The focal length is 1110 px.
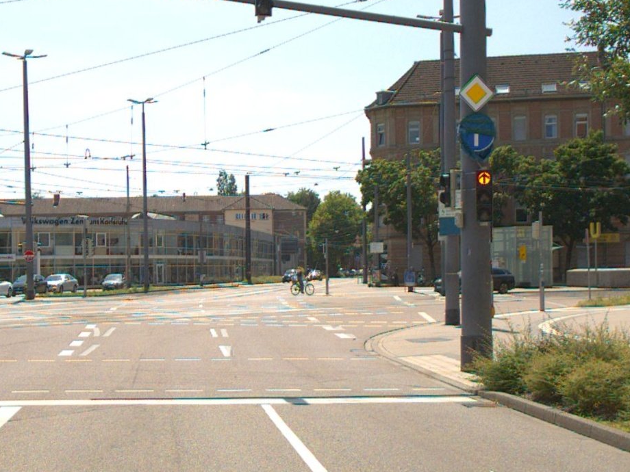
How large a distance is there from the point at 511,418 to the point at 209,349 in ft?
39.2

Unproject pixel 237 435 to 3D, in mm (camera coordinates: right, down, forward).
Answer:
(-767, 1901, 10975)

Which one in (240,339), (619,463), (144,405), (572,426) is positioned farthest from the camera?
(240,339)

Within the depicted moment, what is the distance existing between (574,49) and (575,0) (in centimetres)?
103

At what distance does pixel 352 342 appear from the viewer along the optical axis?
26.7 meters

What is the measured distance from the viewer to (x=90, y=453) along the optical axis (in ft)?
31.5

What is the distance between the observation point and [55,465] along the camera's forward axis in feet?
29.2

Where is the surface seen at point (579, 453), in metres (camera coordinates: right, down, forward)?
(2.36, 1.87, 10.18)

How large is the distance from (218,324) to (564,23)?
22.9 meters

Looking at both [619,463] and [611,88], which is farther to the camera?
[611,88]

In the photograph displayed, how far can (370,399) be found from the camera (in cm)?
1445

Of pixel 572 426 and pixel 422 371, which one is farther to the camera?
pixel 422 371

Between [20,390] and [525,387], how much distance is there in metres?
6.68

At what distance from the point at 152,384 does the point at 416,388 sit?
3815 millimetres

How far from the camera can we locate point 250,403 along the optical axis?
13690 millimetres

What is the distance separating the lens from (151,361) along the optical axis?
20.3 meters

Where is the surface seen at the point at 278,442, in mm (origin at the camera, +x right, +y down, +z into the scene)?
(-349, 1875, 10508)

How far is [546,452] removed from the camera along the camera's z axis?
402 inches

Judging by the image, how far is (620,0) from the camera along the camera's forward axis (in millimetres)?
11348

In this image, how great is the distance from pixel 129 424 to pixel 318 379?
5868 millimetres

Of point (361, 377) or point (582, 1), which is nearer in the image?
point (582, 1)

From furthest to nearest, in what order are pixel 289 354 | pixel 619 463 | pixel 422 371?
pixel 289 354 → pixel 422 371 → pixel 619 463

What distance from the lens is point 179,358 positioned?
21.2 m
